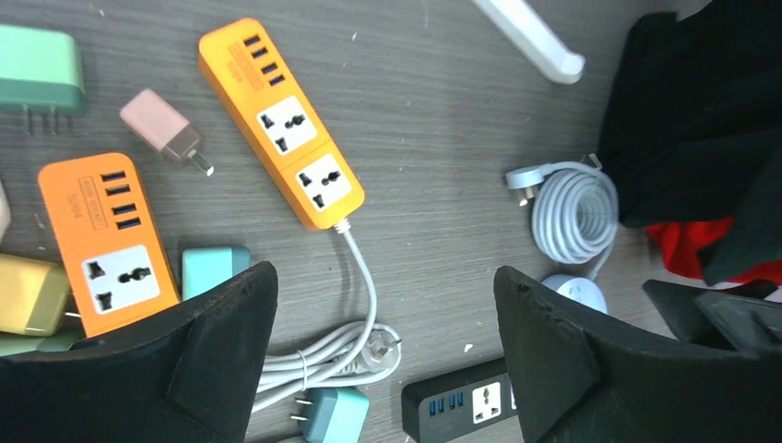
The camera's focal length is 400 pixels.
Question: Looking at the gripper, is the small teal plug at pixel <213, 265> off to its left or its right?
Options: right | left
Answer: left

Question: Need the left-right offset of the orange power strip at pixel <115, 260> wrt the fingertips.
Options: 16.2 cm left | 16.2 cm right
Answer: 16.2 cm left

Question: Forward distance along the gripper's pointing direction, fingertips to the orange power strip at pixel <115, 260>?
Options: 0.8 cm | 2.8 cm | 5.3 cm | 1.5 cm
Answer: 5.3 cm

